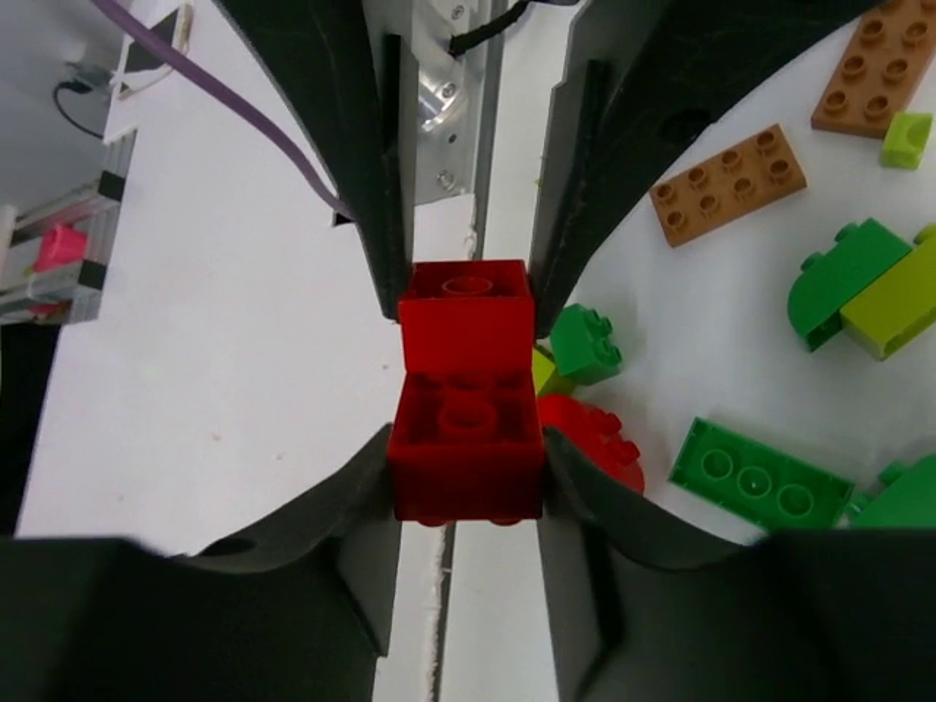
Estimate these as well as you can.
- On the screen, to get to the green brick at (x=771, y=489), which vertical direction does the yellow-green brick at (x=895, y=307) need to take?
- Down.
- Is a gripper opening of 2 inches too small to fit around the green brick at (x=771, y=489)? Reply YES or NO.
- NO.
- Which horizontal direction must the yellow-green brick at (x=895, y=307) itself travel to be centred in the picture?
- Left.
